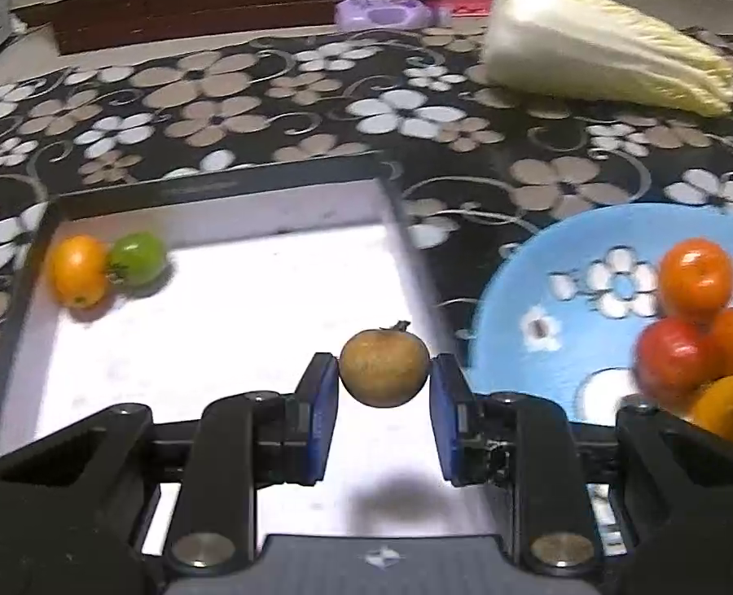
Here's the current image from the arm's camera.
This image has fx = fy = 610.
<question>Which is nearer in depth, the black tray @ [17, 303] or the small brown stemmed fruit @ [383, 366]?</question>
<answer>the small brown stemmed fruit</answer>
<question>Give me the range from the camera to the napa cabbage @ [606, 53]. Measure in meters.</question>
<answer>0.382 m</answer>
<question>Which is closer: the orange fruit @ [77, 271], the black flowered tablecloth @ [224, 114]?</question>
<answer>the orange fruit</answer>
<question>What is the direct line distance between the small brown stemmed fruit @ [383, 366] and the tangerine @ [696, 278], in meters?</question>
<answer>0.168 m</answer>
